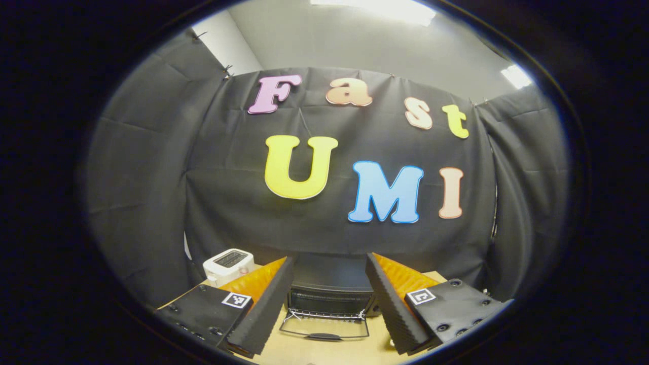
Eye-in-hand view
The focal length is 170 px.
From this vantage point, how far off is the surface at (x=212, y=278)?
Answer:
Approx. 38.0 cm.
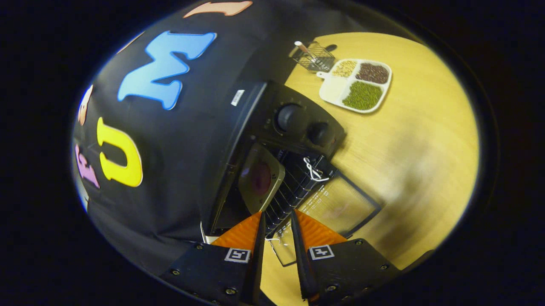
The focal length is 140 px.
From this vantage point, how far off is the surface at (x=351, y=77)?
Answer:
Approx. 20.8 cm.
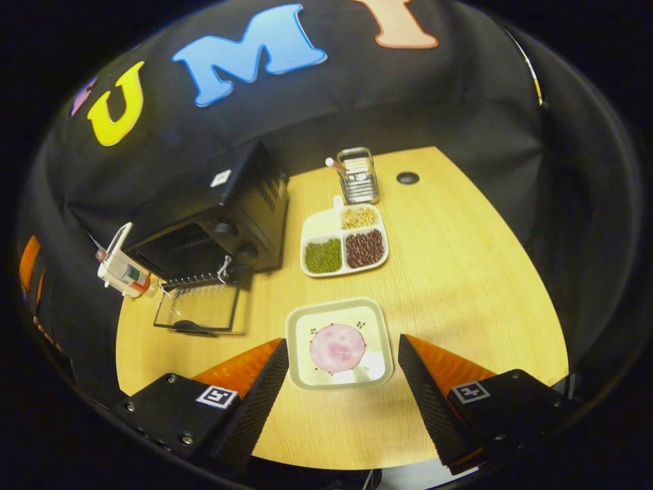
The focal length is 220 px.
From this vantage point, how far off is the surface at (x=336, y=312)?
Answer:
Approx. 32.3 cm.
